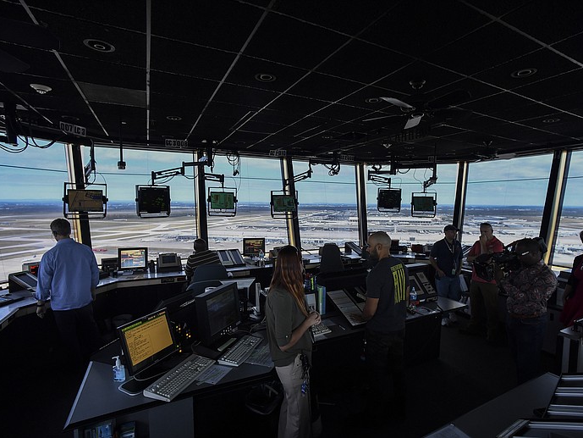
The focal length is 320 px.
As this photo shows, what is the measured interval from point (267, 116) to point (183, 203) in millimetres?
3195

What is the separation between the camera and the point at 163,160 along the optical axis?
6.61m

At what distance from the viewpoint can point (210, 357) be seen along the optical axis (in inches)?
97.0

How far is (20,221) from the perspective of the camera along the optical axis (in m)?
5.31

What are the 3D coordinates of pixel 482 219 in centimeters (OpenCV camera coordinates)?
(486, 2, 780)

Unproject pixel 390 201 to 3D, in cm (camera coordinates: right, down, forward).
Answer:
(242, -43, 759)

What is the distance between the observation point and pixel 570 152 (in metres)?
5.93

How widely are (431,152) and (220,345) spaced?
6.74 meters

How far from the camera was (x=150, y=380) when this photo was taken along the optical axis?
2.13 metres

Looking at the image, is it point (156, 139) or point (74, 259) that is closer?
point (74, 259)

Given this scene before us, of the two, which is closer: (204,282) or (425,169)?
(204,282)

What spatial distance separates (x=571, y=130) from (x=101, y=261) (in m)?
8.32

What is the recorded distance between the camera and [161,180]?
20.3 feet

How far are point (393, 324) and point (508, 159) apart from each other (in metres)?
6.50

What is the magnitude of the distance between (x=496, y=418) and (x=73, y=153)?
6923mm

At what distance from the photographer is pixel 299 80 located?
10.4ft

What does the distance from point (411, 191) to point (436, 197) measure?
1.93 feet

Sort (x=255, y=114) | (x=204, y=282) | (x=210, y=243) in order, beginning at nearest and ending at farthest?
(x=204, y=282), (x=255, y=114), (x=210, y=243)

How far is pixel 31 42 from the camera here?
1799mm

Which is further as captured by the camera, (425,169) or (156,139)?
(425,169)

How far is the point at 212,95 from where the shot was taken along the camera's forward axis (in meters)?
3.68

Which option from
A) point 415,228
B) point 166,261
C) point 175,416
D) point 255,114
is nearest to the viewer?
point 175,416

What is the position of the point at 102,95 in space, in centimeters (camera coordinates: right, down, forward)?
(-214, -140, 370)
